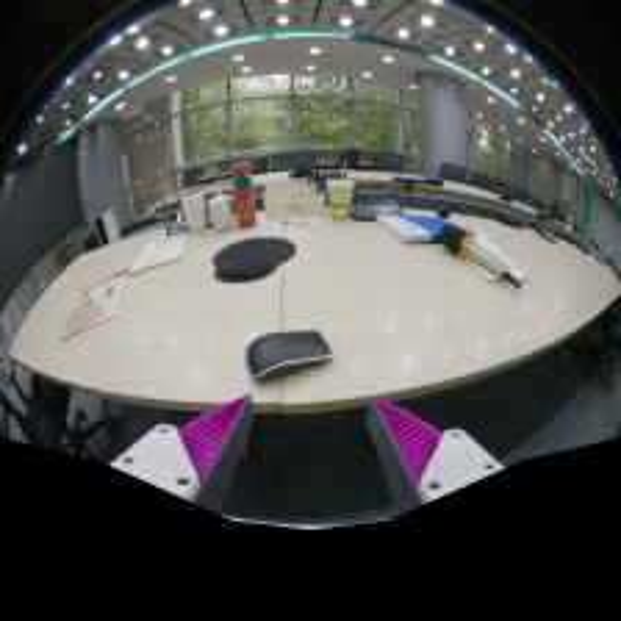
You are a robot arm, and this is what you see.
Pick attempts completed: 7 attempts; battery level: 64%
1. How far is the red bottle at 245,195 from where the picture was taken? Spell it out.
Six hundred ninety-one millimetres.
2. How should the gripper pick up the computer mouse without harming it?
Close the jaws gently on its two sides and lift it straight up, without pressing down on its buttons.
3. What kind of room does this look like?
A meeting room with big windows
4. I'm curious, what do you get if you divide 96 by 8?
It's 12
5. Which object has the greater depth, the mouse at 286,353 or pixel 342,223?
Pixel 342,223.
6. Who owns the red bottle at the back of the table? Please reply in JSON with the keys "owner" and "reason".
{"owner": null, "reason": "The photo doesn't show who the bottle belongs to, so I can't tell."}
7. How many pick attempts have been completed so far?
So far, 7 pick attempts have been completed.
